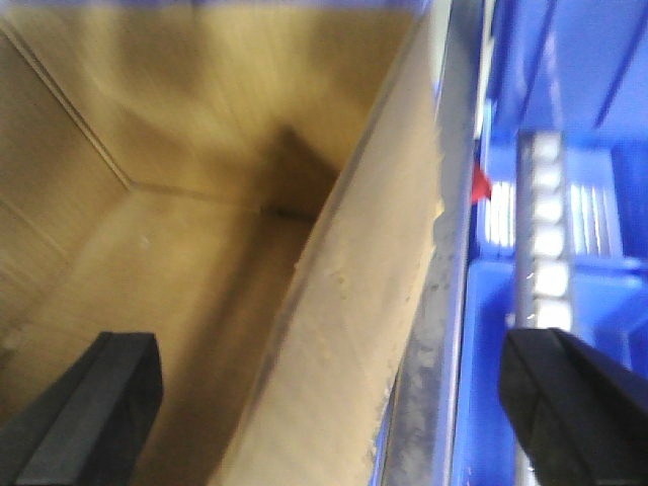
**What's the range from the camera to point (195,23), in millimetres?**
289

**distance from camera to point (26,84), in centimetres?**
35.2

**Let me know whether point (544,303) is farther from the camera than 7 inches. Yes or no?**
Yes.

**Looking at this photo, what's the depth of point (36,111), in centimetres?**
36.6

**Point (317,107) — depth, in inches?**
12.7

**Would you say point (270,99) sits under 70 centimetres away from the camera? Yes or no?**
Yes.

